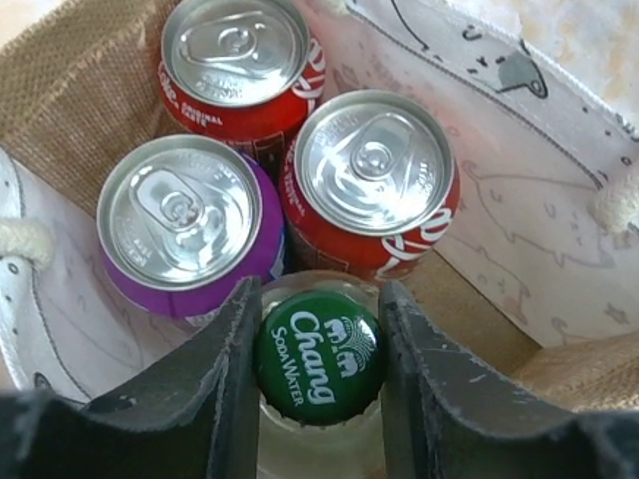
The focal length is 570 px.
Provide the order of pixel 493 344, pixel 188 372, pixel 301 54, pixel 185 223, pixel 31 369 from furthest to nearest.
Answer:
pixel 493 344 → pixel 301 54 → pixel 185 223 → pixel 31 369 → pixel 188 372

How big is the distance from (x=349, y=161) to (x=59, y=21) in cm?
10.0

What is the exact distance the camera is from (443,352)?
0.318ft

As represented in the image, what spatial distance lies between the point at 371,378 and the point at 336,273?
0.350ft

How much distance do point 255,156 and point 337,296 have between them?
0.11m

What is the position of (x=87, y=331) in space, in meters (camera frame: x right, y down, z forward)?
(-0.075, 0.030, 0.185)

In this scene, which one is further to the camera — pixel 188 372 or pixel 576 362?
pixel 576 362

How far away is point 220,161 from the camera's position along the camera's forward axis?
0.19 metres

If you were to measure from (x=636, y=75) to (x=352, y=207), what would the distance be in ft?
0.82

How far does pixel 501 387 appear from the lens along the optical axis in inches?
3.11

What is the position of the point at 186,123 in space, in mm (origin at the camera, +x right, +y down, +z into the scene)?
(-49, -43, 210)

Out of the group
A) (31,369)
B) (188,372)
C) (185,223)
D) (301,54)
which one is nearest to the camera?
(188,372)

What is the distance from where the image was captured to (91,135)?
222 millimetres

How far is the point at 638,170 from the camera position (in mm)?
153

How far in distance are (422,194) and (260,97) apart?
67 millimetres

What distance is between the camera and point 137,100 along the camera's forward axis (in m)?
0.23

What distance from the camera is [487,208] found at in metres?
0.24

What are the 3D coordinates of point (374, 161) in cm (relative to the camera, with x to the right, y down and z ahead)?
(1.8, -2.6, 19.2)

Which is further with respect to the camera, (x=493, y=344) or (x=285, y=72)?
(x=493, y=344)

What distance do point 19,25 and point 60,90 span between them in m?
0.20

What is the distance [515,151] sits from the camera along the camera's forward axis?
0.20 metres

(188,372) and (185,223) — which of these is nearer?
(188,372)

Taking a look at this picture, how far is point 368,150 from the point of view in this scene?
193 millimetres
